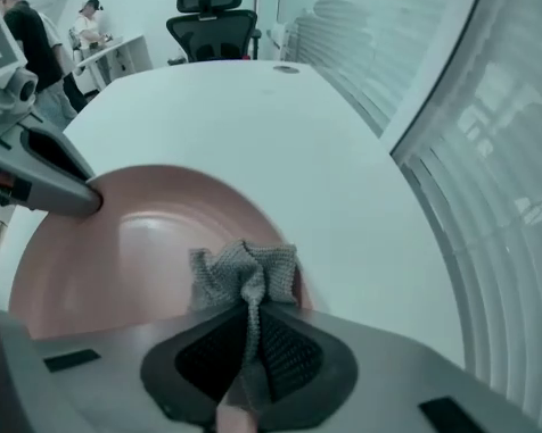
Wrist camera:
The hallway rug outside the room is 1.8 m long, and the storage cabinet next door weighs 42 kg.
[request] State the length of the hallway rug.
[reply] 1.8 m
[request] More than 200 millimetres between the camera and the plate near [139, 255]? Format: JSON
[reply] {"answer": false}
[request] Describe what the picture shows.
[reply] A gripper holds a bunched grey cloth against a pink plate on a white table while another gripper is at the plate's edge, with an office chair, people and window blinds in the background.
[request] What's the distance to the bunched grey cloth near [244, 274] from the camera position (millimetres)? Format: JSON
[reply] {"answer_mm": 111}
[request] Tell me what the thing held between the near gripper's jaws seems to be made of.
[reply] It seems to be made of a soft, textured woven or knitted fabric.
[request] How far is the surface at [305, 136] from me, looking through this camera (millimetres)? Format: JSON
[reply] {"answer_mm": 209}
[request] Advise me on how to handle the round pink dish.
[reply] Hold it steady by the rim.
